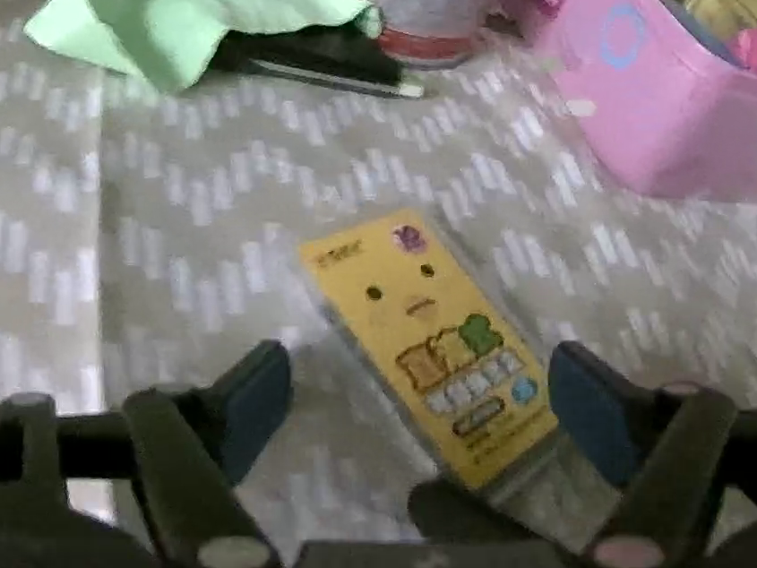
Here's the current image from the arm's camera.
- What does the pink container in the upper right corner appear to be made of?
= It appears to be made of plastic.
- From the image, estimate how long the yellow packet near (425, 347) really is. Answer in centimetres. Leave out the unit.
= 8.1
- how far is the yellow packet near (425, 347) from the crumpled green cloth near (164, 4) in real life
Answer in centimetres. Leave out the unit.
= 15.4
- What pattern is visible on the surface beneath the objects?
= Zigzag rows of pale dashes
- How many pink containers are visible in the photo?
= There is one pink container visible.
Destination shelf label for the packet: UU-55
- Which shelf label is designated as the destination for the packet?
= UU-55
